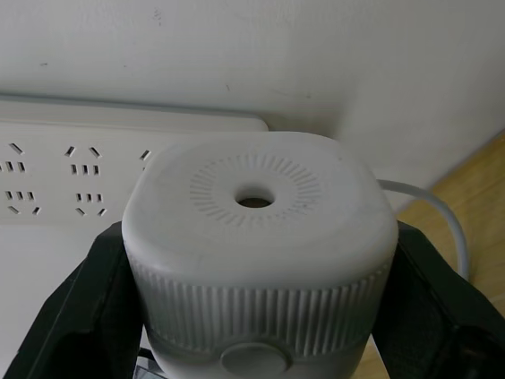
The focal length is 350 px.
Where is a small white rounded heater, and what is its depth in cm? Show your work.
Location: (261, 235)
Edge pixels: (132, 265), (389, 265)
Apparent size = 389 − 132 = 257 px
Real size ≈ 4.9 cm
Distance = focal length × real size ÷ apparent size = 350 × 4.9 ÷ 257 = 6.7 cm
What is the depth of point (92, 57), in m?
0.186
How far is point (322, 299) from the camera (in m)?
0.062
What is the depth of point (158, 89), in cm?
20.0
